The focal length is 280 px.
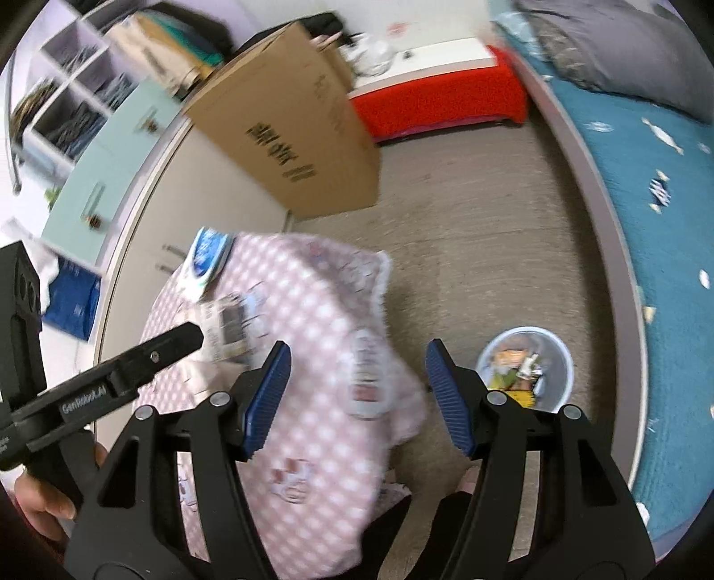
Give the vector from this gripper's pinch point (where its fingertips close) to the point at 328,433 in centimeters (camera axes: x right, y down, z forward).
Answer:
(-2.9, 10.9, 9.2)

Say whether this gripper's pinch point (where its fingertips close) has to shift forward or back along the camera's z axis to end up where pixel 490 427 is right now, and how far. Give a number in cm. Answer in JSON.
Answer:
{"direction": "back", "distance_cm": 6.6}

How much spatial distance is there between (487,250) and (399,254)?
347 mm

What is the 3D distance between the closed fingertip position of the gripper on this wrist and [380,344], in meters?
0.154

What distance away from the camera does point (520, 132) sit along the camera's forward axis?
3.395 feet

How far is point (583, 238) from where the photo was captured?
0.761 meters

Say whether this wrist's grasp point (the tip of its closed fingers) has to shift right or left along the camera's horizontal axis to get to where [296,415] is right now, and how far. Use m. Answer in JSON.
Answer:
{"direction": "left", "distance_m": 0.063}

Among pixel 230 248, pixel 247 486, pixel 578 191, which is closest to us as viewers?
pixel 247 486

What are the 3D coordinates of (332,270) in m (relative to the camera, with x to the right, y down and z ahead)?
(-0.044, -0.008, 0.452)

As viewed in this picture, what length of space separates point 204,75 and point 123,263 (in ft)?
2.669

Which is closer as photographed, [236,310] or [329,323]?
[329,323]

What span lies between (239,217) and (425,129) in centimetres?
95.1

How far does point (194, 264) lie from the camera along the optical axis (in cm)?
38.2

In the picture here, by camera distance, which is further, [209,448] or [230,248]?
[230,248]

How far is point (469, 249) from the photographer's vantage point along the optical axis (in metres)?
0.962

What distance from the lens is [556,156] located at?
0.912m

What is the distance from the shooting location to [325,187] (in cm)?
114.3

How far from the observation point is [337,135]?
0.901 metres

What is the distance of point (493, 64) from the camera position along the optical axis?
0.798 metres

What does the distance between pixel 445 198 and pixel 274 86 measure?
2.591 feet

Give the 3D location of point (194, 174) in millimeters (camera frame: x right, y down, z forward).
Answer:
(-613, -375, 845)

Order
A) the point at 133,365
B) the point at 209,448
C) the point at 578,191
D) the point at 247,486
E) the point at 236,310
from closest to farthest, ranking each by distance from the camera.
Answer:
the point at 209,448, the point at 133,365, the point at 247,486, the point at 236,310, the point at 578,191

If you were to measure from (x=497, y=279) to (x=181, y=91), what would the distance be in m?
1.464

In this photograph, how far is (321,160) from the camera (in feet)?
3.286

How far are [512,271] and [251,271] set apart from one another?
0.849m

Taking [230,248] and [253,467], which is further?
[230,248]

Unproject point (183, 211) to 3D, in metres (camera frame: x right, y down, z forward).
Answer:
(-0.619, -0.224, 0.813)
